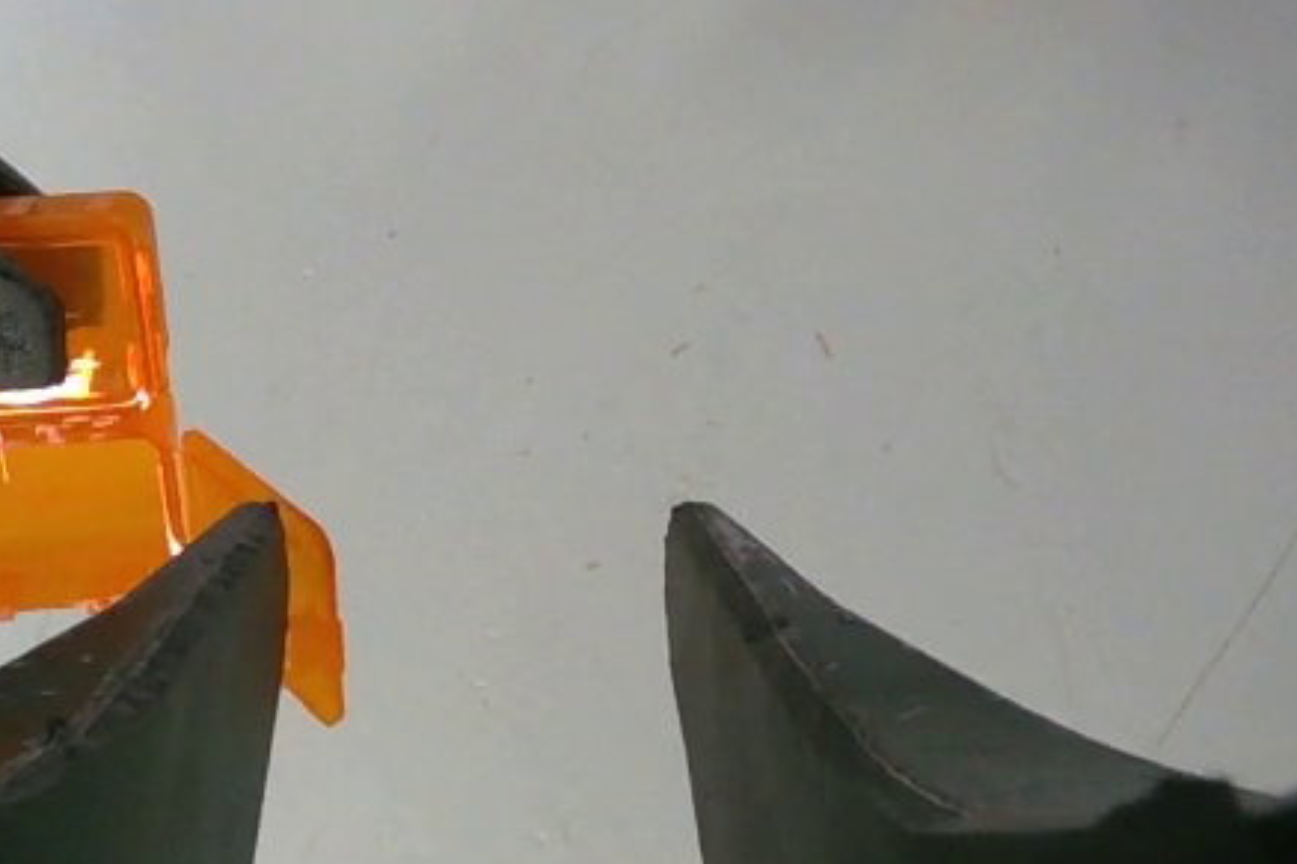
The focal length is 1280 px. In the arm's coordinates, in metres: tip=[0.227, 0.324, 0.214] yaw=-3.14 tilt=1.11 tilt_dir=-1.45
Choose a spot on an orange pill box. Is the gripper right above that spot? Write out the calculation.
Orange pill box: at (54, 488)
Spot straight below the gripper: (657, 602)
Gap right in the image ≈ -0.060 m
Gap up in the image ≈ 0.007 m
Image right, in the arm's axes = (cos(yaw), sin(yaw)) = (cos(-3.14), sin(-3.14)) = (-1.000, -0.002)
Image up, in the arm's axes = (-sin(yaw), cos(yaw)) = (0.002, -1.000)
Move = gap right × image right + gap up × image up = -0.060 × (-1.000, -0.002) + 0.007 × (0.002, -1.000) = (0.060, -0.007) m
New position = tip + move = (0.227, 0.324) + (0.060, -0.007) = (0.287, 0.317) m
Length of the move = √(0.060² + (-0.007)²) = 0.060 m
Lined up (within 0.02 m)? 0.060 ≥ 0.02, so no
